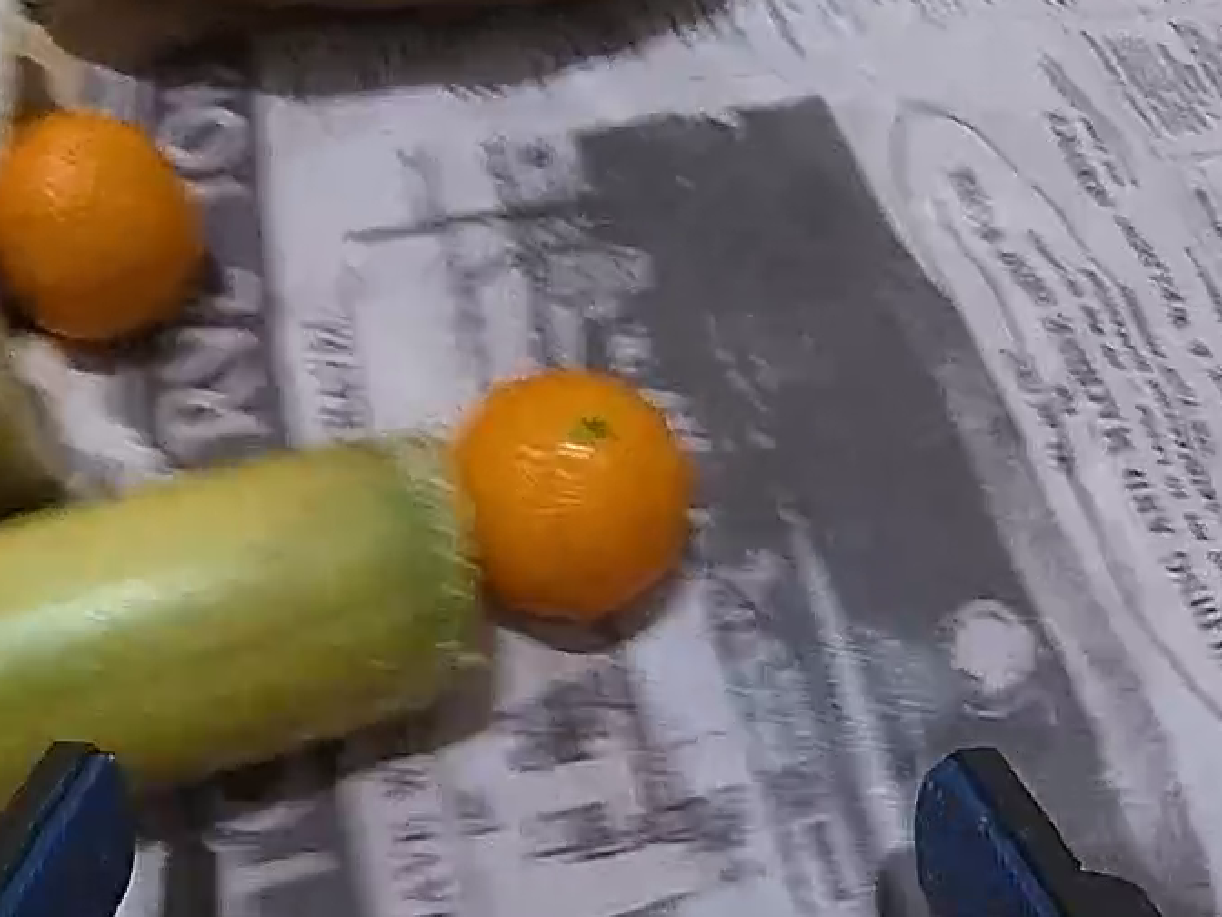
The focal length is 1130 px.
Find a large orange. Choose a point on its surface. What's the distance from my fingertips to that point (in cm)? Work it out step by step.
Where the fingertips would meet: at (527, 783), depth ~ 12.9 cm
Large orange: at (575, 479), depth ~ 14.2 cm
Ahead = object depth - fingertip depth = 14.2 - 12.9 = 1.3 cm
Right of the fingertips ~ 0.6 cm
Down from the fingertips ~ -3.6 cm
Straight-line distance = sqrt(ahead**2 + right**2 + down**2) = sqrt(1.3**2 + 0.6**2 + (-3.6)**2) = 3.9 cm
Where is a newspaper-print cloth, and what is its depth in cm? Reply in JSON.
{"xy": [1041, 241], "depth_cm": 19.0}
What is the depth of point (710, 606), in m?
0.156
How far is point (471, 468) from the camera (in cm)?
14.8
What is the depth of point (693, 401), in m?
0.173
